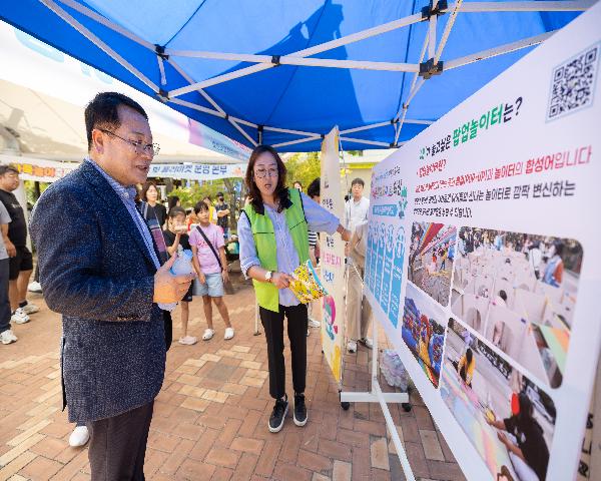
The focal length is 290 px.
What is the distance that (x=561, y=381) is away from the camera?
1.92ft

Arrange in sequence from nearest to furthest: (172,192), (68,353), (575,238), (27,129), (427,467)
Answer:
(575,238) → (68,353) → (427,467) → (27,129) → (172,192)

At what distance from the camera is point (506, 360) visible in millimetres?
741

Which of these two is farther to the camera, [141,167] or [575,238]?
[141,167]

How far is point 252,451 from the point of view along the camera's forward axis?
2199mm

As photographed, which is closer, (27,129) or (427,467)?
(427,467)

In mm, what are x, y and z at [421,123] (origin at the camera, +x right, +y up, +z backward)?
(1954, 1889, -4660)

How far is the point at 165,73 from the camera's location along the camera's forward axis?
2.93 m

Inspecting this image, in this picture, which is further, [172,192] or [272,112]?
[172,192]

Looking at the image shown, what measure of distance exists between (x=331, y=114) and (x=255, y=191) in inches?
106

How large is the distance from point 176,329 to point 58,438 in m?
2.03

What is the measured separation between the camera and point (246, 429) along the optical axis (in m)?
2.42

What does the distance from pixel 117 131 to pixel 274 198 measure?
4.03 feet

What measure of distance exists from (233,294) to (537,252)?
19.4ft

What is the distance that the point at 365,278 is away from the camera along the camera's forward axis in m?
2.60

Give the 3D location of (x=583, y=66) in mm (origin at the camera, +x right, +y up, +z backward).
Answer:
(538, 331, -548)

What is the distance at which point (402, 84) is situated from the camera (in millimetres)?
3697

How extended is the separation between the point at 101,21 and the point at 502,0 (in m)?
2.99

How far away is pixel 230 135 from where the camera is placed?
4.71 metres

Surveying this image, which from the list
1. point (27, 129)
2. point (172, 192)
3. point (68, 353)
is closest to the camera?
point (68, 353)

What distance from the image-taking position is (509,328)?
73 centimetres

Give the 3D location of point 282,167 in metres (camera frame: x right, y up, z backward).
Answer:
(-0.14, 0.58, -2.29)

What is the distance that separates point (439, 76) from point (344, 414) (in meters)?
3.86
